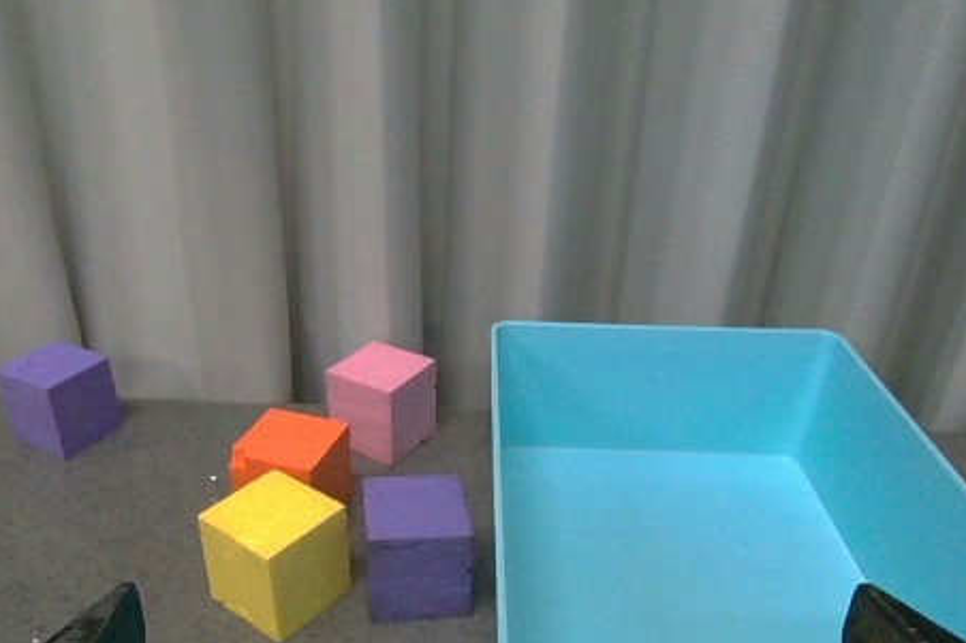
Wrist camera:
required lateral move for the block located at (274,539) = left
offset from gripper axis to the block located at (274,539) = 3 in to the left, then 8 in down
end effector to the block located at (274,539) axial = 11 in
